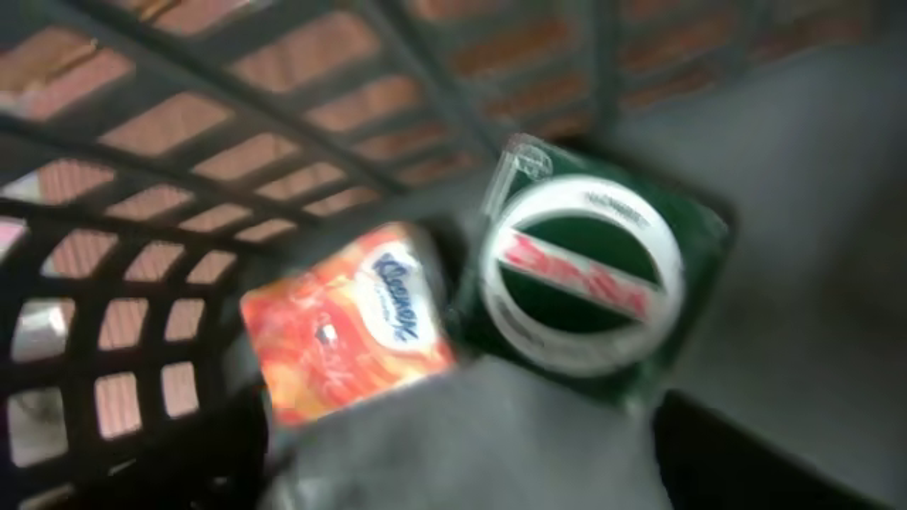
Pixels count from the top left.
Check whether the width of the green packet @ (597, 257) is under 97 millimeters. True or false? true
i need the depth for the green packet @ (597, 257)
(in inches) 5.2 inches
